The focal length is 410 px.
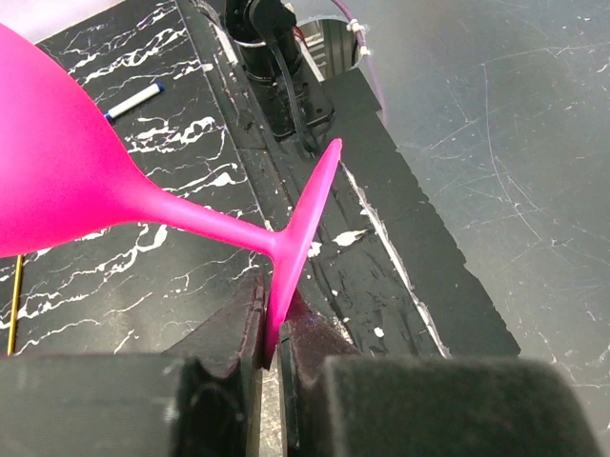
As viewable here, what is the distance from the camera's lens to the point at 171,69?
0.505 metres

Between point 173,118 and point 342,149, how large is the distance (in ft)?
0.670

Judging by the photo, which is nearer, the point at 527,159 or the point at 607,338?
the point at 607,338

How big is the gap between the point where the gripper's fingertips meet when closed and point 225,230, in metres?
0.029

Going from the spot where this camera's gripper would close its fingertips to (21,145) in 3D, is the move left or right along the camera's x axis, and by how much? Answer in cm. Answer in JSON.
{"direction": "left", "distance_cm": 6.2}

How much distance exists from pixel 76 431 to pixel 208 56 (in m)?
0.540

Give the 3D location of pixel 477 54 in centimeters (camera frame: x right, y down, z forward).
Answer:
(18.2, -18.3, 44.6)

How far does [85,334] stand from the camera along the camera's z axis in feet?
1.274

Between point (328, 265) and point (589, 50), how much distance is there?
1.119 feet

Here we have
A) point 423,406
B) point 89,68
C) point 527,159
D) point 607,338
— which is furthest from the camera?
point 89,68

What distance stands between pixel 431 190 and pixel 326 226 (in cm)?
10.3

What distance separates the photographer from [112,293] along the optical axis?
1.315 feet

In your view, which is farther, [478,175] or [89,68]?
[89,68]

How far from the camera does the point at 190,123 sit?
468 millimetres

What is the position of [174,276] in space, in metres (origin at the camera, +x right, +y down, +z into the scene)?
(-0.129, 0.048, 0.399)

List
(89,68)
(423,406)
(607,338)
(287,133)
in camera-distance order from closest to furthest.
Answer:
(423,406) < (607,338) < (287,133) < (89,68)

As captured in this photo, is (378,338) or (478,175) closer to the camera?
(378,338)

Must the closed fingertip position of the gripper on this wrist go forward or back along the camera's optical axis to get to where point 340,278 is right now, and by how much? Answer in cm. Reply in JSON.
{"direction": "forward", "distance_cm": 23.0}

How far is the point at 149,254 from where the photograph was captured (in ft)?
1.352

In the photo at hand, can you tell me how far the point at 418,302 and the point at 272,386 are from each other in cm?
14.4

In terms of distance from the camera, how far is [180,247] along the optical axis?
0.410m

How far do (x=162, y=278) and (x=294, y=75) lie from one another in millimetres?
262

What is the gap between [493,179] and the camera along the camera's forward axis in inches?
15.40

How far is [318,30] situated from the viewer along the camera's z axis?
1.620ft

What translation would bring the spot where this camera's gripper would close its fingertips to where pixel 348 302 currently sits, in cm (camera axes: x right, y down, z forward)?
(5.1, 4.7, 22.1)

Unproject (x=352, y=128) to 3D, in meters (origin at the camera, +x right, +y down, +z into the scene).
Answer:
(0.048, -0.104, 0.433)

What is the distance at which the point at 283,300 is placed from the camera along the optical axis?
0.102 meters
